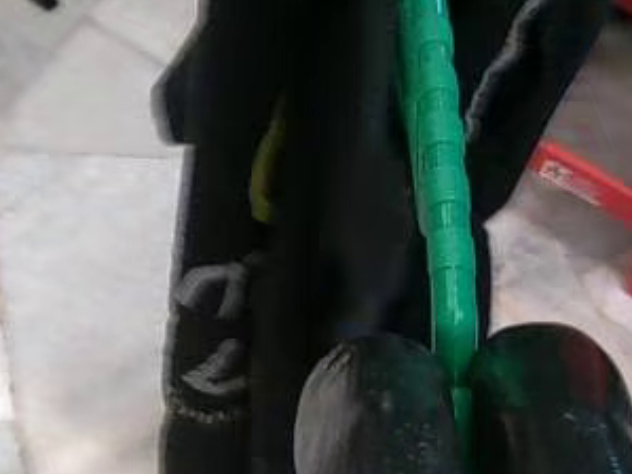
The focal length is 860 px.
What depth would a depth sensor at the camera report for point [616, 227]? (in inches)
Approximately 41.3 in.
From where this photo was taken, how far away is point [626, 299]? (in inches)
Close to 38.8 in.
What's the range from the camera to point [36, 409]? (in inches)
Maybe 33.1 in.
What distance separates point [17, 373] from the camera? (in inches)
About 33.9 in.
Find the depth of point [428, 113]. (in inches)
Point [428, 113] sits about 4.4 in away.
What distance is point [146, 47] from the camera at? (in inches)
The camera is 43.7 in from point [146, 47].
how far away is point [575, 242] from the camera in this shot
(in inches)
Around 40.8 in.
